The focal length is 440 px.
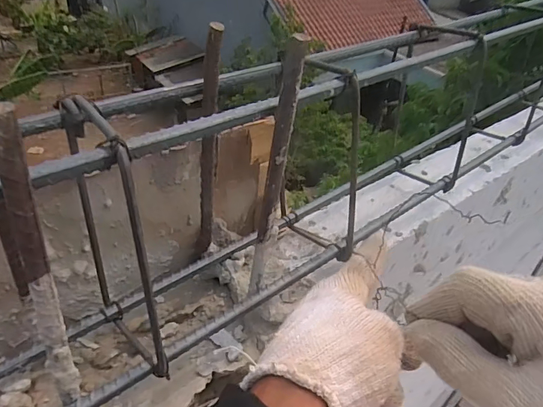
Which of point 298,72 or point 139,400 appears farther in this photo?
point 139,400

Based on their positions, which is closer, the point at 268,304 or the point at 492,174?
the point at 268,304

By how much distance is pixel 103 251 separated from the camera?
29.6cm

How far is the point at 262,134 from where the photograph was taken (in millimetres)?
339

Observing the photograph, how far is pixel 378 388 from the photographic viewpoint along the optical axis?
0.725 ft

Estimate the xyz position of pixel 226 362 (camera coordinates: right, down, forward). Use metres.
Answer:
(-0.030, 0.107, 0.293)

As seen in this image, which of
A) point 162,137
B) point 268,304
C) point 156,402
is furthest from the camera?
point 268,304

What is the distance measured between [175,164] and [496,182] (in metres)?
0.374

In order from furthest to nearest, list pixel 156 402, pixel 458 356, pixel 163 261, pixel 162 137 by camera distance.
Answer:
pixel 163 261 → pixel 156 402 → pixel 458 356 → pixel 162 137

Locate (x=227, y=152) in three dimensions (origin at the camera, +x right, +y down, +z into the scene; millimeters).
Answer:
(-32, -38, 326)

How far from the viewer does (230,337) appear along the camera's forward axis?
11.92 inches

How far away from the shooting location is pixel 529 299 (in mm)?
227

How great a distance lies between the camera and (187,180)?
314 mm

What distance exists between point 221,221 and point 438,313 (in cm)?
17.2

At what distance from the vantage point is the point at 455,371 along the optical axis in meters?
0.243

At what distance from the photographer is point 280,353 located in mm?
220

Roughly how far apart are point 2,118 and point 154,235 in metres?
0.198

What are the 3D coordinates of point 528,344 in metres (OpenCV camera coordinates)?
(0.132, 0.073, 0.225)

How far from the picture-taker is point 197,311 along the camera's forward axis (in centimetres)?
32.0

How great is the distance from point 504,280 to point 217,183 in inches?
7.96

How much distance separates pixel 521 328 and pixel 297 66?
176 mm

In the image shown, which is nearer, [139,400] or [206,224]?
[139,400]

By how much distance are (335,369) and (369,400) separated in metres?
0.026
